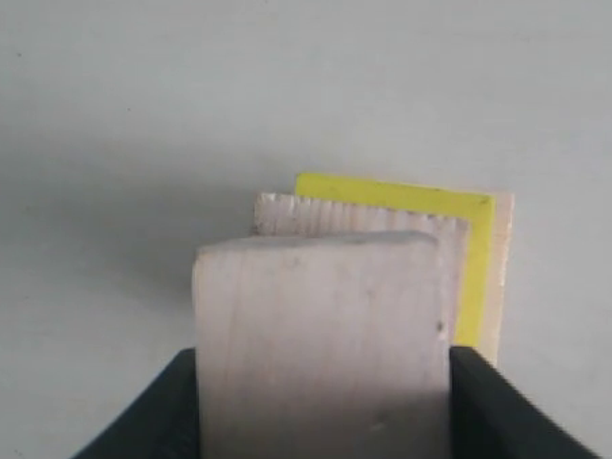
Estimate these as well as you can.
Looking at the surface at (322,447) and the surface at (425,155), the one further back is the surface at (425,155).
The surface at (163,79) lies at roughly 15 inches from the camera.
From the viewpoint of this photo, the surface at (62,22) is 15 inches away.
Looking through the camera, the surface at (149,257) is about 14 inches away.
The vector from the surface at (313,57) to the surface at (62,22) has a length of 6 inches.
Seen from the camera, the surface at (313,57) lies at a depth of 14 inches.
